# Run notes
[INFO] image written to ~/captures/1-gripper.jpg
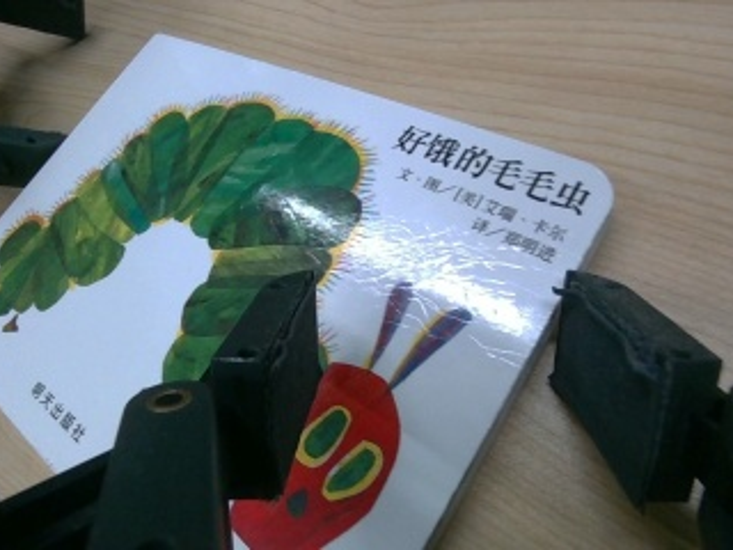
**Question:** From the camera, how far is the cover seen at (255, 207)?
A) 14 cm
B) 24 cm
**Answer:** A)

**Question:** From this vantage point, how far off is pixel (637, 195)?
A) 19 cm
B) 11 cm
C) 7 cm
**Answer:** B)

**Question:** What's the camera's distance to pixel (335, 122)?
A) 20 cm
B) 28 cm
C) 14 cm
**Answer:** C)

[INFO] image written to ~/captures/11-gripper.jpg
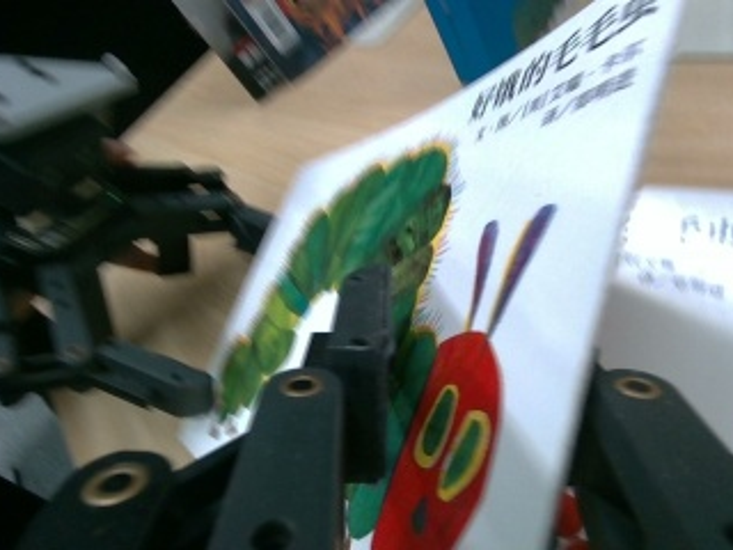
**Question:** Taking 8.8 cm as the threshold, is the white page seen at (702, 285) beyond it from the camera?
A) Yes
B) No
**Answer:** A)

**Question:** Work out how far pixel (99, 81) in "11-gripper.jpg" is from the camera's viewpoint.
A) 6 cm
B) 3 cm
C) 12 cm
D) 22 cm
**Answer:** D)

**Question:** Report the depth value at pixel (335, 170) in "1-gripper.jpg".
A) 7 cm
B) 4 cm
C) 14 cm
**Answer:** C)

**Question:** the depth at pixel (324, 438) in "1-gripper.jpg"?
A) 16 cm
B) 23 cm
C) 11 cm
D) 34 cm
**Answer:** C)

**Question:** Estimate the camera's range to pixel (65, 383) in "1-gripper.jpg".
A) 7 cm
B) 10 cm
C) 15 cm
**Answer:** C)

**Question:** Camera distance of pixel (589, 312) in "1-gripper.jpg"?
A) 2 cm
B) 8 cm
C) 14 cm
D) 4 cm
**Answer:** B)

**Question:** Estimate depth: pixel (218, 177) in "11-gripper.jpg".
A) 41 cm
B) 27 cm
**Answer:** B)

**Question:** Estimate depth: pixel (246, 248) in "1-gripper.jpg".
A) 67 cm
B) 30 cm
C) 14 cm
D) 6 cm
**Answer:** C)

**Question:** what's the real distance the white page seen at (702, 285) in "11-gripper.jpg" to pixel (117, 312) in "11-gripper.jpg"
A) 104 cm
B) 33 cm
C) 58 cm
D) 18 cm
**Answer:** B)

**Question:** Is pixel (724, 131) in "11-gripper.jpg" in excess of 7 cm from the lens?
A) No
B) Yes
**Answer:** B)

